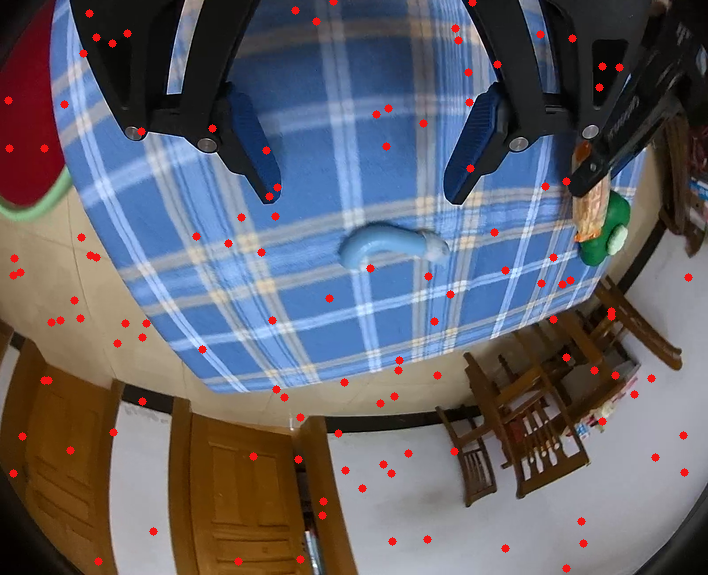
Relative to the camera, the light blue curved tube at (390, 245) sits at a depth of 168 mm.
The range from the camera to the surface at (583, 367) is 1782 mm.
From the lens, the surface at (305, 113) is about 122 mm away.
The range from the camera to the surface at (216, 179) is 131 mm.
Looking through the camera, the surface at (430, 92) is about 126 mm away.
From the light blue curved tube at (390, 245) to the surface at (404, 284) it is 57 mm.
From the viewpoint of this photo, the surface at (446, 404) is 2056 mm away.
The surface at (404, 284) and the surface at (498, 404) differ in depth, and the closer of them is the surface at (404, 284).
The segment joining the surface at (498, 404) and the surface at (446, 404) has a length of 950 mm.
